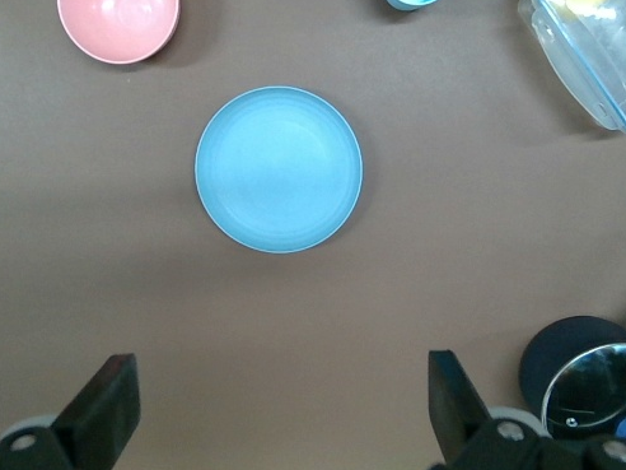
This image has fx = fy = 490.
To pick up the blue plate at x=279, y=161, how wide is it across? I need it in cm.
20.0 cm
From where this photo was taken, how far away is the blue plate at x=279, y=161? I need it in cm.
60.5 cm
